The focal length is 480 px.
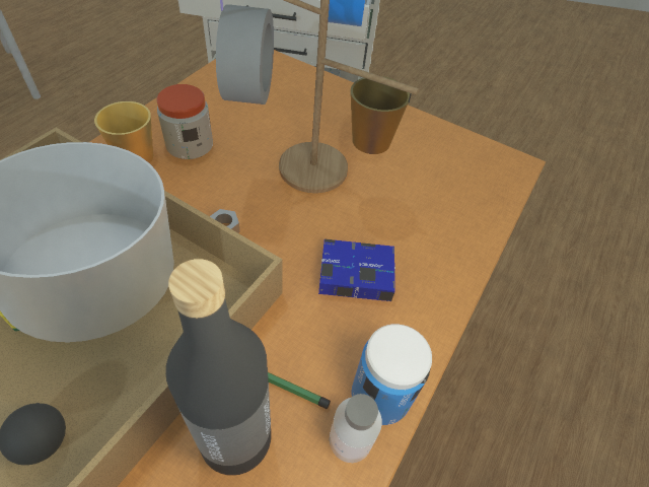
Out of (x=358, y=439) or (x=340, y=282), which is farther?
(x=340, y=282)

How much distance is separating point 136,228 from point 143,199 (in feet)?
0.159

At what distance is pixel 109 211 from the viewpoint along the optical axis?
628 millimetres

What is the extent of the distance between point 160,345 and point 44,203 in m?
0.227

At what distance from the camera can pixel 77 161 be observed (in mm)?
567

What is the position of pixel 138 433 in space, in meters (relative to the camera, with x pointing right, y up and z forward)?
(-0.178, -0.182, 0.456)

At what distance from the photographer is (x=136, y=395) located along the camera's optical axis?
0.526 metres

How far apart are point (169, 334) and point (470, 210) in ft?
1.555

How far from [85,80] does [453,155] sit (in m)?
1.753

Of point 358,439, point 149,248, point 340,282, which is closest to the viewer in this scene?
point 358,439

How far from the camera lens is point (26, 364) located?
539mm

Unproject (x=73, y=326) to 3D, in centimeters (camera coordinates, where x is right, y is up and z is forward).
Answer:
(-25.7, -8.5, 48.7)

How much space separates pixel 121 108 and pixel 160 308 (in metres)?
0.335

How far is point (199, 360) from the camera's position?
31.7cm

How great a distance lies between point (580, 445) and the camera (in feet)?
3.901

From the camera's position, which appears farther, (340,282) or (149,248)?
(340,282)

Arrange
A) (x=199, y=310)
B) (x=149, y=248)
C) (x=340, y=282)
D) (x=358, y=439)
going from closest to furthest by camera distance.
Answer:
(x=199, y=310)
(x=358, y=439)
(x=149, y=248)
(x=340, y=282)

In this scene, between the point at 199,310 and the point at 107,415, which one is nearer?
the point at 199,310

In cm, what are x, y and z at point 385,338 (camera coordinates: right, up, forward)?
(6.0, -9.3, 46.6)

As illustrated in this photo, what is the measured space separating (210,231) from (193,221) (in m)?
0.029

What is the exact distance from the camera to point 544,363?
1.321 meters

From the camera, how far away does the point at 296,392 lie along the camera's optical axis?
1.755ft

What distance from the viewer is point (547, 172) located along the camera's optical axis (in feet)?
5.964
